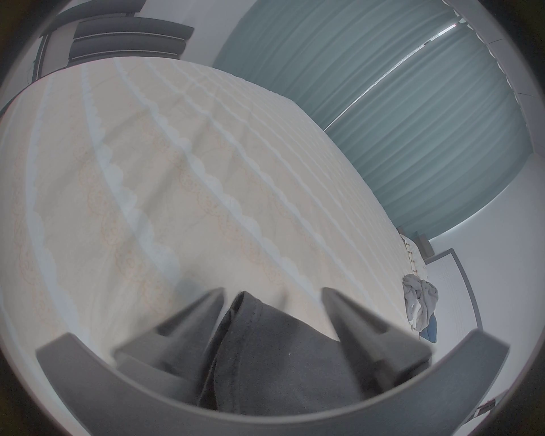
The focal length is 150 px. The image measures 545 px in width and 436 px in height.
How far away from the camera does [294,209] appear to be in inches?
7.92

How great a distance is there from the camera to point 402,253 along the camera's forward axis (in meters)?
0.732

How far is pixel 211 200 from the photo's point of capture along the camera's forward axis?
0.422 feet

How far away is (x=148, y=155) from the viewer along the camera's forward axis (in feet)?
0.337

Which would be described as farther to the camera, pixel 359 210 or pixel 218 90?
pixel 359 210

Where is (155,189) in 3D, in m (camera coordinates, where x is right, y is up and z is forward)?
(-0.094, 0.023, 0.098)

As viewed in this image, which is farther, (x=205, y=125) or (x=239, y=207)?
(x=205, y=125)

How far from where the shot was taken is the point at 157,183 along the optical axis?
0.332ft

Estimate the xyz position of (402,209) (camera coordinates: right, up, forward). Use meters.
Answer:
(1.377, 0.088, 1.225)

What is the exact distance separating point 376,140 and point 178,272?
1.580 m

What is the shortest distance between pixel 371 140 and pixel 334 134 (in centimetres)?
35.6

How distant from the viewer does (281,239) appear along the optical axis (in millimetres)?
158

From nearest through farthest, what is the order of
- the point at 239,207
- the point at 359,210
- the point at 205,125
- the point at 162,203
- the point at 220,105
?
the point at 162,203
the point at 239,207
the point at 205,125
the point at 220,105
the point at 359,210

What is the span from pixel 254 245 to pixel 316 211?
143 millimetres

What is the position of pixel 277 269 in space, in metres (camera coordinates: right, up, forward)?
(0.006, -0.049, 0.137)

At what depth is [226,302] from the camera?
9.6 centimetres

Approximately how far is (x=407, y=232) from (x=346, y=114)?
142.1cm

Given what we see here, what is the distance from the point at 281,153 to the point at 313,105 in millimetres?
1330

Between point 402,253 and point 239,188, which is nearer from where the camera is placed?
point 239,188

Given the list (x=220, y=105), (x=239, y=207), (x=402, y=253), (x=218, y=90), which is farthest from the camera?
(x=402, y=253)

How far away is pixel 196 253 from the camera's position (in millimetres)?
100

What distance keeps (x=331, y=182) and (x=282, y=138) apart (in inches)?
6.83

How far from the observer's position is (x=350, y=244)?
0.261 meters
